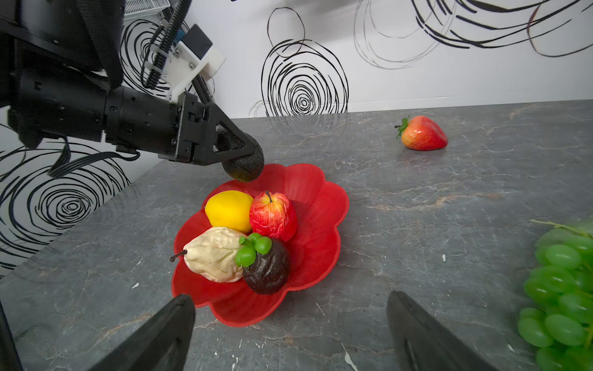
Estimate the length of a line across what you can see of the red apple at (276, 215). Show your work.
Actual span ≈ 6.7 cm
Edge pixels: (250, 208), (297, 221)
Span in the image = √((297 - 250)² + (221 - 208)²) = 49 px
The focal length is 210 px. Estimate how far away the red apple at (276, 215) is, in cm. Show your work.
Distance from the camera = focal length × actual span / span in the image = 210 × 6.7 / 49 = 28.7 cm
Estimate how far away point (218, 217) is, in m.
0.309
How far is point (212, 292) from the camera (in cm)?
24.5
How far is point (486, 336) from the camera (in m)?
0.184
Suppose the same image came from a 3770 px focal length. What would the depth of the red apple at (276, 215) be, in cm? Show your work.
Distance from the camera = focal length × actual span / span in the image = 3770 × 6.7 / 49 = 515.5 cm
